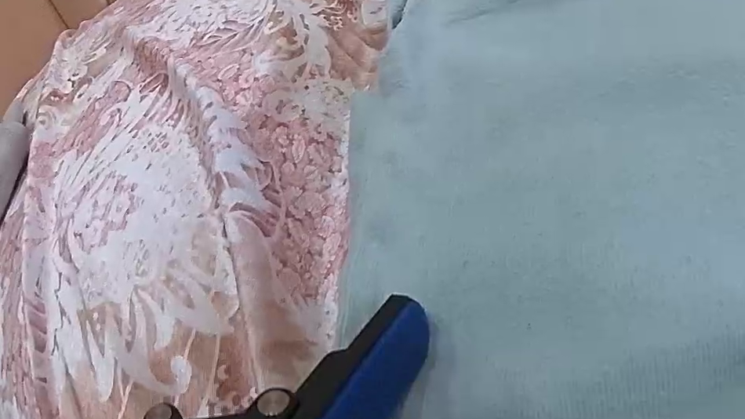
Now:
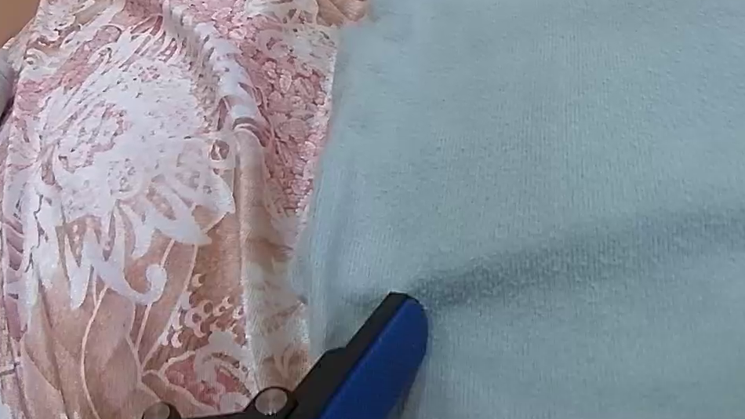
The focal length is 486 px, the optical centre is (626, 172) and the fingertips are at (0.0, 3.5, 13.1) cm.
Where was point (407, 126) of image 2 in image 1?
[425, 219]
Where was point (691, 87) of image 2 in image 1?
[737, 164]
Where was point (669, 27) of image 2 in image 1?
[711, 89]
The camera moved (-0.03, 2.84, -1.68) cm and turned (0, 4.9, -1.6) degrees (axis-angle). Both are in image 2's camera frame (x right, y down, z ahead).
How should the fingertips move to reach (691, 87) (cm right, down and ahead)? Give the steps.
In image 1: (737, 164)
Lens distortion: small
Corrected for the turn = (737, 164) rotated by (0, -4.9, 1.6) degrees = (694, 167)
Disparity in y = 167 - 87 = 80 px
Pixels from centre = 167 - 172 = -5 px
Depth = (focal length * move down - pixels from centre * move ahead) / disparity = (486 * 2.84 - (-5) * (-1.68)) / 80 = (1380.24 - 8.4) / 80 = 1371.84 / 80 = 17.1 cm
Right of the camera = (x - centre x) * depth / focal length = (691 - 626) * 17.1 / 486 = 2.3 cm
Down from the camera = (y - centre y) * depth / focal length = (87 - 172) * 17.1 / 486 = -3.0 cm
From the fingertips = (right, down, depth) - fingertips = (2.3, -3.0, 17.1) - (0.0, 3.5, 13.1) = (2.3, -6.5, 4.0) cm
Is that point where the fingertips would close? no
